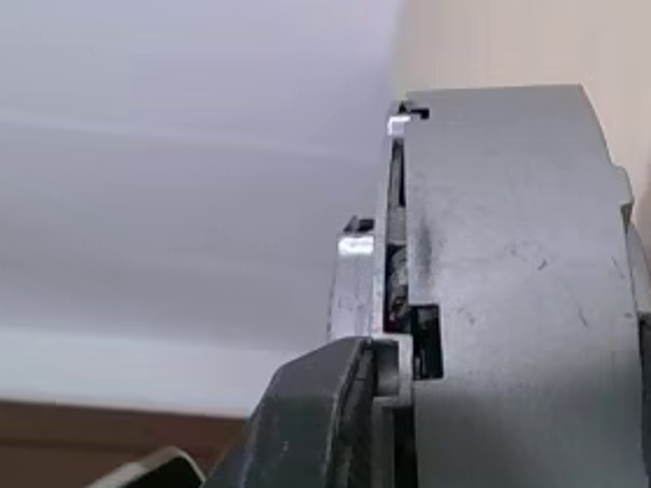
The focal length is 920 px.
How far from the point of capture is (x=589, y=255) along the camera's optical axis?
0.10 meters

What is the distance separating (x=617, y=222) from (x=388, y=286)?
0.03 metres

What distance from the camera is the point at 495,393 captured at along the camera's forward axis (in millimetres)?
92

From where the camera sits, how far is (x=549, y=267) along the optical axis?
0.10m

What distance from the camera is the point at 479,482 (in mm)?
91

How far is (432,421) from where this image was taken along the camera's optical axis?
92 mm

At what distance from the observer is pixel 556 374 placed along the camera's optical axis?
9.2 cm

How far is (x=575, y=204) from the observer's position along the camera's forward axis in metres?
0.10

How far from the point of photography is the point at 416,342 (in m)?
0.10

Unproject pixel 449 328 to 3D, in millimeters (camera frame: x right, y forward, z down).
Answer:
(13, 96, 9)

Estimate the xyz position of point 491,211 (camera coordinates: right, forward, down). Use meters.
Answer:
(0.019, 0.104, -0.004)

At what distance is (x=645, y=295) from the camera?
99mm

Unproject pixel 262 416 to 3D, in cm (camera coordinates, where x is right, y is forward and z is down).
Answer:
(-0.5, 8.0, 1.5)
